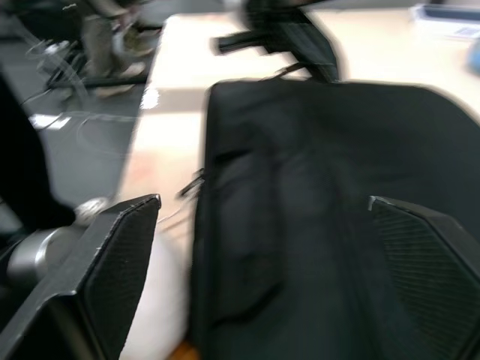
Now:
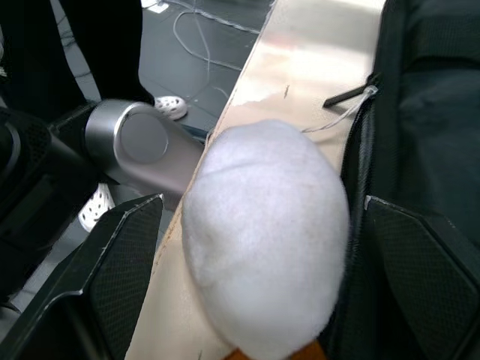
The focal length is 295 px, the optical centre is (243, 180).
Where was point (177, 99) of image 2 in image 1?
[101, 199]
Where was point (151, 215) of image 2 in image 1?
on the gripper
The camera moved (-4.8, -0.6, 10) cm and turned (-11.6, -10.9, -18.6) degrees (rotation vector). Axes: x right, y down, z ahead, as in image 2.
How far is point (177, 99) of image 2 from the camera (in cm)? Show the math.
In image 1: (101, 199)
Lens distortion: small
Corrected for the turn = (101, 199) rotated by (11.6, 10.9, 18.6) degrees = (173, 105)
Parallax in y = 105 − 99 = 6 px, too small to triangulate
Estimated depth ≈ 98.7 cm
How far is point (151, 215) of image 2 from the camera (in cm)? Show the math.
In image 1: it moves with the camera, so can't triangulate
Estimated depth ≈ 9.0 cm
